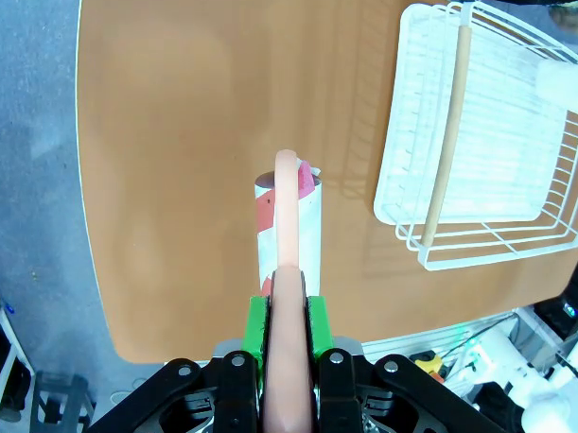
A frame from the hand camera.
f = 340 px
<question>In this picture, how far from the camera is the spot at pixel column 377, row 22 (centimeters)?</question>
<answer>36.7 centimeters</answer>
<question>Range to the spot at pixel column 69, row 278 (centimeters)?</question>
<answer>116.9 centimeters</answer>
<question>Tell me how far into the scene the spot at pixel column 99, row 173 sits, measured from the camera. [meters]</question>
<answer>0.359 meters</answer>
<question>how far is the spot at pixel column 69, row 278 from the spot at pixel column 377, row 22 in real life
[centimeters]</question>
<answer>136.5 centimeters</answer>
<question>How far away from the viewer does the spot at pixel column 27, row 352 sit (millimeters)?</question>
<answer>1244 millimeters</answer>
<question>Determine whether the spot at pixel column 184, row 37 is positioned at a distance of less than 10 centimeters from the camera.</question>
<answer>no</answer>
